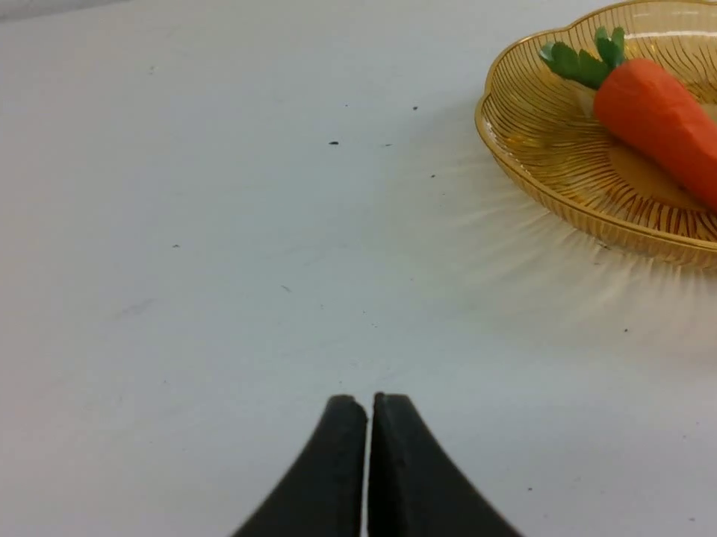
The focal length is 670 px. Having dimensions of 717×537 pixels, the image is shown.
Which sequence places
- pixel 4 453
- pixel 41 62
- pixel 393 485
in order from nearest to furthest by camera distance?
pixel 393 485
pixel 4 453
pixel 41 62

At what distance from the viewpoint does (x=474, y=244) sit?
345 millimetres

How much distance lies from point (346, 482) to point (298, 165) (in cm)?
35.9

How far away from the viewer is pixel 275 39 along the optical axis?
603 mm

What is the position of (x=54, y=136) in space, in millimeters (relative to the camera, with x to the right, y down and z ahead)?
(-233, -102, 519)

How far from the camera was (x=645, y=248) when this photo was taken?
0.971 feet

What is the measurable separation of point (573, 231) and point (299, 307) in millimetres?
143

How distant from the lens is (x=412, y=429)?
9.9cm

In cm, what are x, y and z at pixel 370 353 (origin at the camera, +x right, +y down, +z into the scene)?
(0.5, 3.8, 30.0)

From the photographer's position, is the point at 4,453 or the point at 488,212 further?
the point at 488,212

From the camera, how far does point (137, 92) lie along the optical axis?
560 millimetres

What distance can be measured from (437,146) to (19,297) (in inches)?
10.18

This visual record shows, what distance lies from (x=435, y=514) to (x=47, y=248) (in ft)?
1.251

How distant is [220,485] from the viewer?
0.848ft

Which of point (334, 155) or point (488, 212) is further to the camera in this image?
point (334, 155)

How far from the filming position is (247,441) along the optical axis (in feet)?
0.895

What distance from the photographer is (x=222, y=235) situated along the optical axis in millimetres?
386

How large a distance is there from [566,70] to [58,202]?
331 millimetres

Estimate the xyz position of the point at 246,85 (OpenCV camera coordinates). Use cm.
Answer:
(-8.8, -14.5, 53.7)

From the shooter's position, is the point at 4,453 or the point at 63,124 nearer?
the point at 4,453

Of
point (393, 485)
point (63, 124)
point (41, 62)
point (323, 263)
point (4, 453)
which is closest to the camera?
point (393, 485)

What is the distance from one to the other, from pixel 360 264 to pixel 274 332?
59 mm

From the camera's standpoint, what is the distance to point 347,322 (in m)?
0.317
